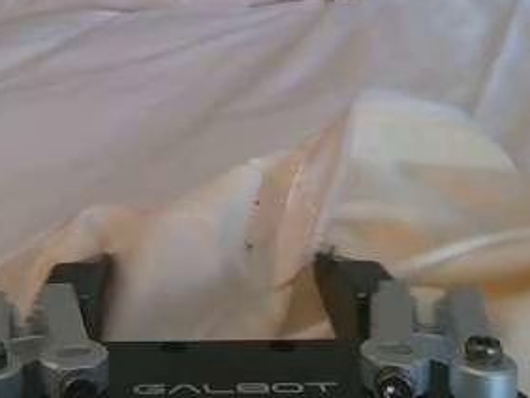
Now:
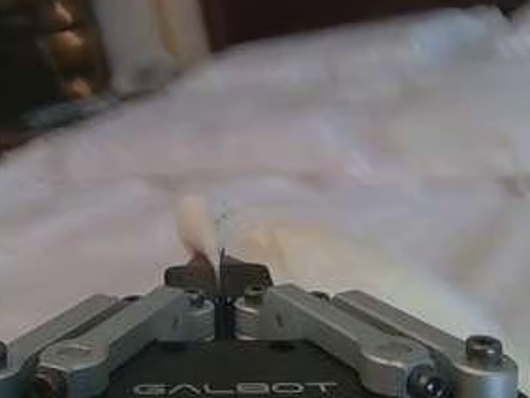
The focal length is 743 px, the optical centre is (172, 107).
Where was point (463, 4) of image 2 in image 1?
out of view
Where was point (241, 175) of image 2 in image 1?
[73, 13]
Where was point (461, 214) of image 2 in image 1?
[279, 23]
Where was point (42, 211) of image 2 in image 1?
out of view
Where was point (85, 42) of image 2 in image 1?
out of view
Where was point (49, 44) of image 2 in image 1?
out of view
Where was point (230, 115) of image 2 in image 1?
out of view
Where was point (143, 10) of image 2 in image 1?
out of view
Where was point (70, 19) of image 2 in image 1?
out of view
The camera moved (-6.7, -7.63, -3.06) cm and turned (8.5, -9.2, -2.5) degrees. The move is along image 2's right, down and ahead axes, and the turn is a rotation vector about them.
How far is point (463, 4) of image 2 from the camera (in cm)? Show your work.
Match in image 1: out of view, so can't triangulate
Depth: about 185.9 cm
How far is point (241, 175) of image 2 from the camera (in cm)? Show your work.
Match in image 1: (73, 13)
Lens distortion: small
Corrected for the turn = (73, 13) rotated by (-8.5, 9.2, 2.5) degrees = (195, 123)
Shift in y = 123 - 175 = -52 px
Pixels from centre = 123 - 107 = 16 px
Depth = (focal length * move down - pixels from centre * move ahead) / shift = (743 * (-7.63) - 16 * (-3.06)) / (-52) = (-5669.09 - (-48.96)) / (-52) = -5620.13 / (-52) = 108.1 cm
